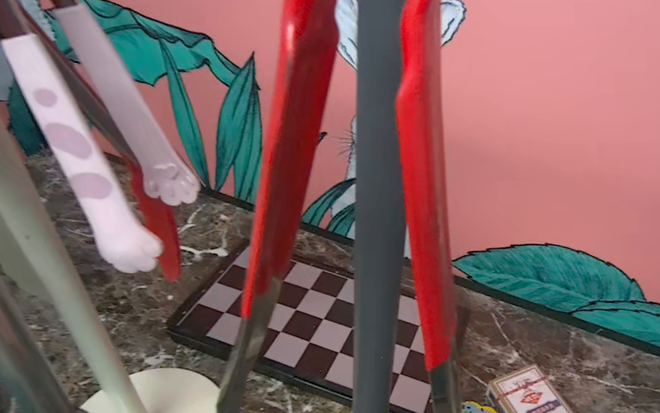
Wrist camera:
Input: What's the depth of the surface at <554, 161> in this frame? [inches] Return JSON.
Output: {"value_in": 19.8}
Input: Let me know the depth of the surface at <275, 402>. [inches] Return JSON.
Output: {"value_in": 17.9}
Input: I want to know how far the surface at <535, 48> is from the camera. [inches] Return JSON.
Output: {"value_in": 18.5}
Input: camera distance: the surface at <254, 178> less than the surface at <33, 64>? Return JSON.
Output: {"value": false}
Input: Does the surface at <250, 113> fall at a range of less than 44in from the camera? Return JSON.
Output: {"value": true}
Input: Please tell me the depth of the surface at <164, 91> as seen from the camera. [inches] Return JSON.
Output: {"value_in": 28.6}
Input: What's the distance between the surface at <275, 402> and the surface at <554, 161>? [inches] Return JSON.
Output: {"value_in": 14.6}
